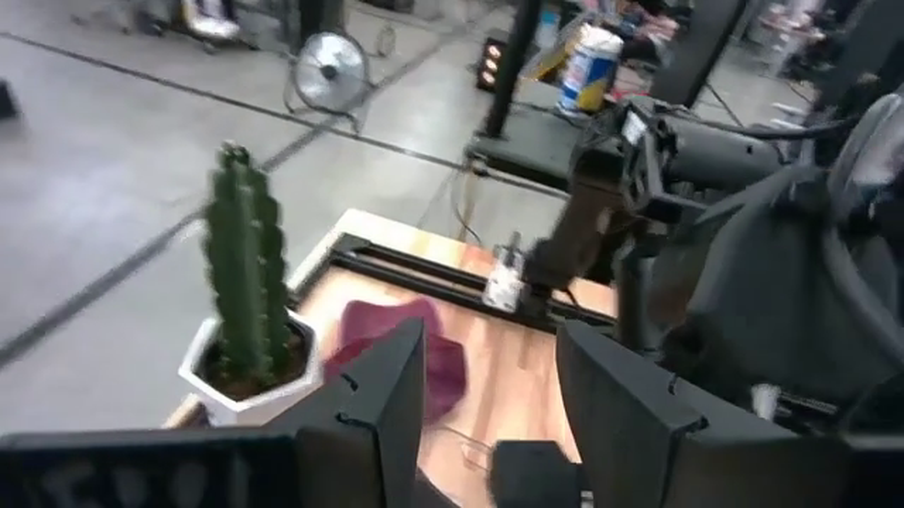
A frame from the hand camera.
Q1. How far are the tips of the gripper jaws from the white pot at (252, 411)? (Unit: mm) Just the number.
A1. 433

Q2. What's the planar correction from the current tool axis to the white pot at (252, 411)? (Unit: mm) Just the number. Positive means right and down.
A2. -217, 247

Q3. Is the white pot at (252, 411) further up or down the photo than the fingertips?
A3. down

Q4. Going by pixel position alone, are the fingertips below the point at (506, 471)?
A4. no

